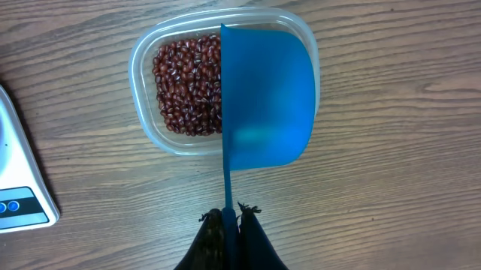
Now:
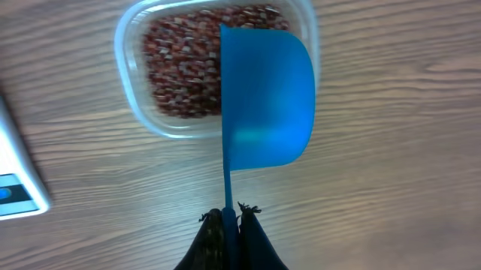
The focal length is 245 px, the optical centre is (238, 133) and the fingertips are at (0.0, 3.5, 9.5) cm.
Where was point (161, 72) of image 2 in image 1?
[172, 92]
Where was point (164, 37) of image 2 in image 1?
[176, 60]
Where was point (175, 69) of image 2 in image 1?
[184, 89]
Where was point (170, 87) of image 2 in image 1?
[179, 106]
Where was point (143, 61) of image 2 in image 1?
[154, 81]
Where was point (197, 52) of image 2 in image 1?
[205, 74]
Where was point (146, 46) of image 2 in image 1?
[158, 68]
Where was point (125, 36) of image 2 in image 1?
[138, 57]
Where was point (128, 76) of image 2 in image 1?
[139, 94]
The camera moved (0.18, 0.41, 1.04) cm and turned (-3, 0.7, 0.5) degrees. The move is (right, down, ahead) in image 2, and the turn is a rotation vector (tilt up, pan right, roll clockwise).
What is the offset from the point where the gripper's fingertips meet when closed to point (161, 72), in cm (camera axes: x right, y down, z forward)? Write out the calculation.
Match in image 1: (172, 92)
Lens distortion: small
Without the rotation = (172, 92) rotated by (3, -0.7, -0.5) degrees = (168, 79)
Disparity in x = 168 - 161 = 7 px, too small to triangulate
Depth by eye ≈ 21.4 cm
Right of the camera = (x - centre x) × depth / focal length = (161 - 238) × 21.4 / 245 = -6.7 cm
Down from the camera = (y - centre y) × depth / focal length = (72 - 133) × 21.4 / 245 = -5.3 cm
From the fingertips = (right, down, depth) - fingertips = (-6.7, -5.3, 21.4) - (0.0, 3.5, 9.5) = (-6.7, -8.8, 11.9) cm
Between the fingers? no
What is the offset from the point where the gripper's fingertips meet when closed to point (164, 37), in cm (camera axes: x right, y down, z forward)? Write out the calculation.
Match in image 1: (176, 60)
Lens distortion: small
Without the rotation = (176, 60) rotated by (3, -0.7, -0.5) degrees = (171, 46)
Disparity in y = 46 - 37 = 9 px, too small to triangulate
Depth by eye ≈ 20.7 cm
Right of the camera ≈ -6.3 cm
Down from the camera ≈ -8.3 cm
From the fingertips = (right, down, depth) - fingertips = (-6.3, -8.3, 20.7) - (0.0, 3.5, 9.5) = (-6.3, -11.8, 11.2) cm
Between the fingers? no
